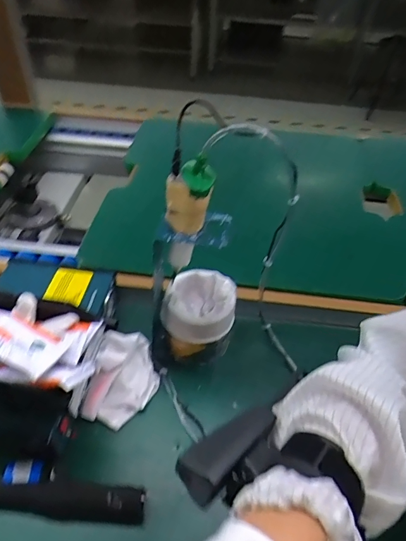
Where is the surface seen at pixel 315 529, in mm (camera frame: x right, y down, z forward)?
(51, 118, 185)

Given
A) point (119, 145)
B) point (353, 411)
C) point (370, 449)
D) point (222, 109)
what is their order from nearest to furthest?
point (370, 449), point (353, 411), point (119, 145), point (222, 109)

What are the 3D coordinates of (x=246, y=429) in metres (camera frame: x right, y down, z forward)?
(0.028, 0.103, 0.262)

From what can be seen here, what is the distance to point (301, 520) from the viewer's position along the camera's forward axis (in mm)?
189

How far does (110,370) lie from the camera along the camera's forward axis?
0.481 metres

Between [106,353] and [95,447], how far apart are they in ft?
0.341

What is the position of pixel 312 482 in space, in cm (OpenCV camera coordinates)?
(5.4, 10.5, 20.1)

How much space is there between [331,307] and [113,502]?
35.4 cm

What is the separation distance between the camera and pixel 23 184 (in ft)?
2.596

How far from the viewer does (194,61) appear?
7.625ft

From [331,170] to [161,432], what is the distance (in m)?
0.683

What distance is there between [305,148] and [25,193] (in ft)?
1.895

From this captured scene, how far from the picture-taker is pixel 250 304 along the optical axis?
56.5 centimetres

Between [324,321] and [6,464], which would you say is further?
[324,321]

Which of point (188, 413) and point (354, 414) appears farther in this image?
point (188, 413)

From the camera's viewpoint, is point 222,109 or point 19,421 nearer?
point 19,421

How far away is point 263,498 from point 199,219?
25.4 cm

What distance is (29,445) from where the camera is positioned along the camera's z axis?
1.400 feet

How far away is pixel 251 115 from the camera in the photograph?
180.9cm

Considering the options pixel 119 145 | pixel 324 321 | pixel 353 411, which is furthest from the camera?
pixel 119 145

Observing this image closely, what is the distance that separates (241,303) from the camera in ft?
1.858

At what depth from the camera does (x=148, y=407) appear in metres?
0.490

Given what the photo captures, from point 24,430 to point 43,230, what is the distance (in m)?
0.491
